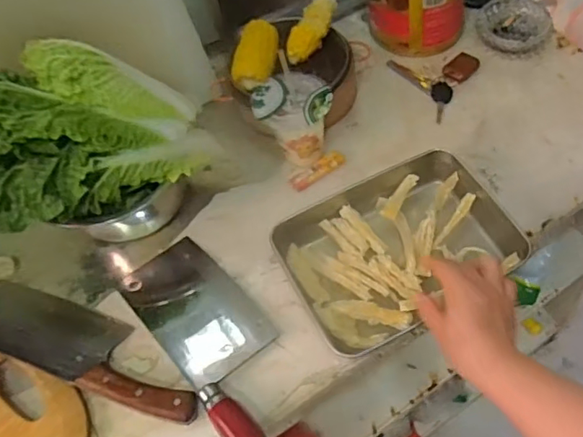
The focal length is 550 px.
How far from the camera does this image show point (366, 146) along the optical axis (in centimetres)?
72.8

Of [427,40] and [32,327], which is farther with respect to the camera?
[427,40]

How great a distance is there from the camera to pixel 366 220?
2.057 ft

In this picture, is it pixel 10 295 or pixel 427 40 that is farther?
pixel 427 40

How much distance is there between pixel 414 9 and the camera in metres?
0.75

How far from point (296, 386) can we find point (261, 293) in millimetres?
114

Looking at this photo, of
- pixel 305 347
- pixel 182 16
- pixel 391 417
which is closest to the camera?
pixel 305 347

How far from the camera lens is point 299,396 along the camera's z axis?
21.53 inches

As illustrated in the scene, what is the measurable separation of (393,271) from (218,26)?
44.5cm

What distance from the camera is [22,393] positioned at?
607 millimetres

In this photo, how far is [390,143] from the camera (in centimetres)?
72.3

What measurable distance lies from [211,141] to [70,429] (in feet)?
1.09

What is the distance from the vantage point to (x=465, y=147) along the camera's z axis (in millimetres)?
697

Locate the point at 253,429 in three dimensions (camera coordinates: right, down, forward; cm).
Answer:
(-3.3, 20.1, 52.2)

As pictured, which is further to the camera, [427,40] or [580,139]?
[427,40]

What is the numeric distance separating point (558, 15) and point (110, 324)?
3.344 feet

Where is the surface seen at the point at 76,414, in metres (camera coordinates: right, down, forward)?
(-0.203, 0.194, 0.574)

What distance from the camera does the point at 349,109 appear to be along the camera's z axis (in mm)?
765

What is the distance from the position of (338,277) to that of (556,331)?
0.79m

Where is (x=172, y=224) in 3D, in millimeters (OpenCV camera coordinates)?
(-135, 10, 699)

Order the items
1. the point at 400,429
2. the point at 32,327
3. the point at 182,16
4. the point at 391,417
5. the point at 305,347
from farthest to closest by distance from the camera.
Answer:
1. the point at 400,429
2. the point at 391,417
3. the point at 182,16
4. the point at 32,327
5. the point at 305,347

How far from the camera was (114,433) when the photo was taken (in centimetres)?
57.5

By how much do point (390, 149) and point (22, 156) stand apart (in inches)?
15.91
